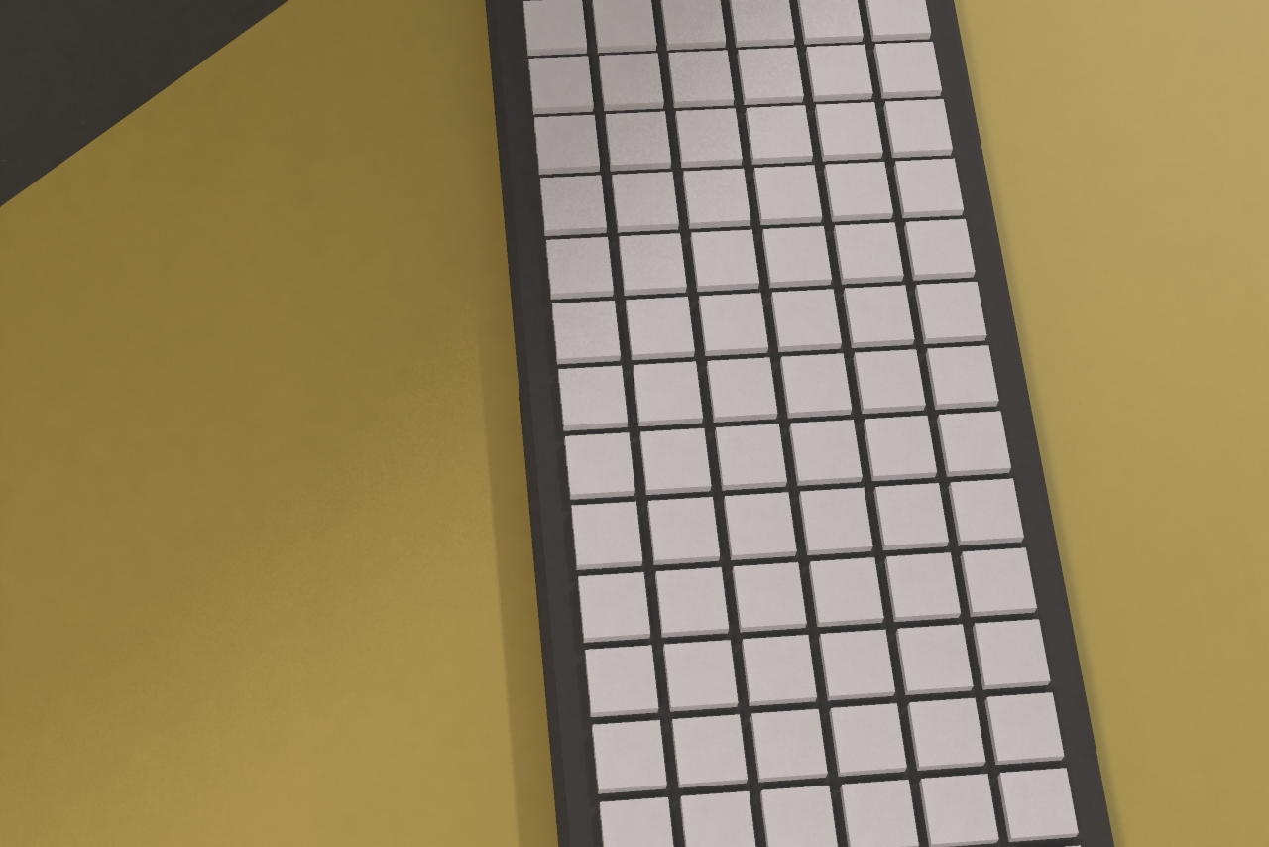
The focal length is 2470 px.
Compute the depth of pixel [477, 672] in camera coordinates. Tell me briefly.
The depth is 0.604 m.

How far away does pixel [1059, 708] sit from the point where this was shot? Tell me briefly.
Close to 0.595 m.

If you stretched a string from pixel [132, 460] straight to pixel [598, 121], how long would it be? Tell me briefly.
~0.153 m

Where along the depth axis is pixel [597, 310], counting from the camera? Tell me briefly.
Pixel [597, 310] sits about 0.633 m away.

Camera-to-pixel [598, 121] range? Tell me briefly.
The camera is 0.663 m from pixel [598, 121].

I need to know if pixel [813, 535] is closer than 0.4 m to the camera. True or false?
False

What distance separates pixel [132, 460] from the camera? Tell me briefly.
0.624 m or so.

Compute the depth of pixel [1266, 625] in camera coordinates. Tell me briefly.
Roughly 0.624 m from the viewpoint.

